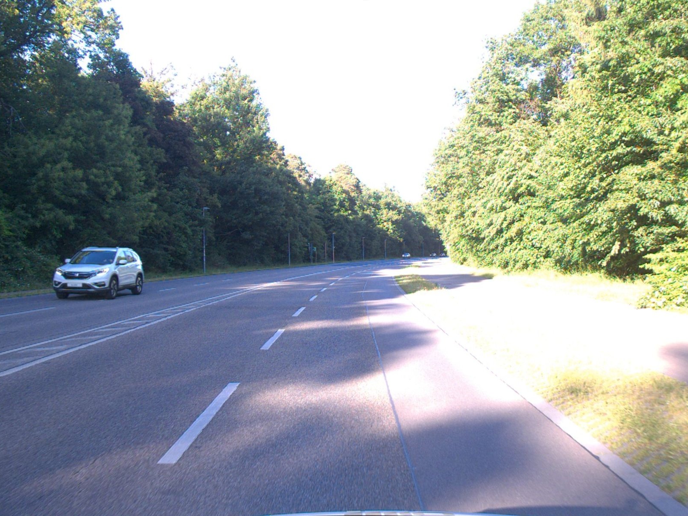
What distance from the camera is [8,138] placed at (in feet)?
132

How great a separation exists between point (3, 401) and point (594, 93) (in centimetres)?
1935

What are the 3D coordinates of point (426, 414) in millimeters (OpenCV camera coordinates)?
(798, 1436, 6683)

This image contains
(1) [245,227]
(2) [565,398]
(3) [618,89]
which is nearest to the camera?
(2) [565,398]

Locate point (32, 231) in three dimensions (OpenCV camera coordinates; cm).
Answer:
(-1586, -128, 3579)

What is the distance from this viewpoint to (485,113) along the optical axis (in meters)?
48.3

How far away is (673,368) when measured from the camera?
8880 millimetres

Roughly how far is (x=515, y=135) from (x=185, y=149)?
97.2 feet

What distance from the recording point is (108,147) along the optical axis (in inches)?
1528

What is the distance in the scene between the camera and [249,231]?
7098 cm

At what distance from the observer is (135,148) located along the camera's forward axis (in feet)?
154

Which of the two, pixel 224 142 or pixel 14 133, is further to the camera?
pixel 224 142

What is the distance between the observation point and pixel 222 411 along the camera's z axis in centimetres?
675

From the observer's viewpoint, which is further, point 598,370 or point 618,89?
point 618,89

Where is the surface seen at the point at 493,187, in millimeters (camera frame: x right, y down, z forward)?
(9060, -4055, 41741)

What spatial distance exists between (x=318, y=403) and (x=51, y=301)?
1704cm

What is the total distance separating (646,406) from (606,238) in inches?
700

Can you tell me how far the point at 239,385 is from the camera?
804 centimetres

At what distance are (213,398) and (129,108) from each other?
38019mm

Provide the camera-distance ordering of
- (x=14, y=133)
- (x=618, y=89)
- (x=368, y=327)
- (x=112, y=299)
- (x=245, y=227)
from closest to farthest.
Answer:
(x=368, y=327) → (x=618, y=89) → (x=112, y=299) → (x=14, y=133) → (x=245, y=227)

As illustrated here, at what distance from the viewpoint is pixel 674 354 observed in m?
10.0

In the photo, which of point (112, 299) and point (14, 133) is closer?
point (112, 299)

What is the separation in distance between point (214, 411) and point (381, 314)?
10.9 meters
